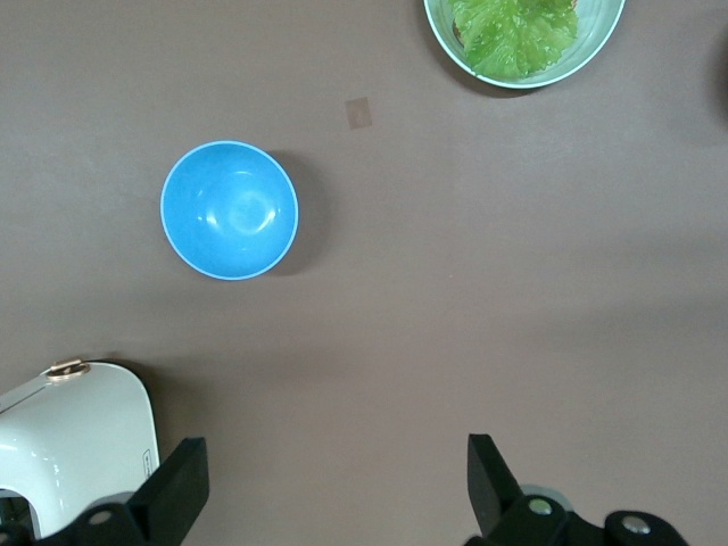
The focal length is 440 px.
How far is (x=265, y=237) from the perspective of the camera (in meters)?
0.478

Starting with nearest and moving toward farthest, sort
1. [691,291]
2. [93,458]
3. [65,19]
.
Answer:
1. [93,458]
2. [65,19]
3. [691,291]

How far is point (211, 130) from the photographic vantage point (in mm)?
466

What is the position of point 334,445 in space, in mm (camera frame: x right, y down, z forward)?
(-39, 201, 529)

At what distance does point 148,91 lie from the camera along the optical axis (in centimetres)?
45.8

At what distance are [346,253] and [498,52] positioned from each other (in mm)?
253

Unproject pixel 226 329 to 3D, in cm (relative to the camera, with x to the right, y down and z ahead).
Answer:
(-16.1, 5.9, 50.5)

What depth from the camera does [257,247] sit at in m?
0.479

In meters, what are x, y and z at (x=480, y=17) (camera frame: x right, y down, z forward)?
(0.109, -0.251, 0.421)

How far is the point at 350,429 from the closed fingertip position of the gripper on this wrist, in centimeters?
37.9

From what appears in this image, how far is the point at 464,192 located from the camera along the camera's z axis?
47.3cm

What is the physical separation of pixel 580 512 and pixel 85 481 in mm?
541

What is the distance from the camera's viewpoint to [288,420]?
52.3 cm

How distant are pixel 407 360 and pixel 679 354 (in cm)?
31.3

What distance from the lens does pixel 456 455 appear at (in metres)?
0.528

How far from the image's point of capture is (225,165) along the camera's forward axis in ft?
1.506

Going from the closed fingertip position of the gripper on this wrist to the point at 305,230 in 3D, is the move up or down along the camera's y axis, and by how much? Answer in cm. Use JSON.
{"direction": "up", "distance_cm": 11.4}

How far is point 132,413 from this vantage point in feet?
1.505

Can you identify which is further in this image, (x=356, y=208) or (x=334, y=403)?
(x=334, y=403)

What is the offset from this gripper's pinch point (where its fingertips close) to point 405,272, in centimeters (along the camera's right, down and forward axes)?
(5.2, -6.8, 32.5)

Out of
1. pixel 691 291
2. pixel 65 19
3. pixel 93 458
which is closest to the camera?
pixel 93 458

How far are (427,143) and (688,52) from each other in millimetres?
279

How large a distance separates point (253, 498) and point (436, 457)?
0.233m

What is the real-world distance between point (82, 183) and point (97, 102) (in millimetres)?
87

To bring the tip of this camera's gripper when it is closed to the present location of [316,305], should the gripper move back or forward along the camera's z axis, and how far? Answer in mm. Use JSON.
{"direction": "forward", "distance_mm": 334}

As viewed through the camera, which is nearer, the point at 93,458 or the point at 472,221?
the point at 93,458

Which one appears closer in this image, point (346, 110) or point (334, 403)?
point (346, 110)
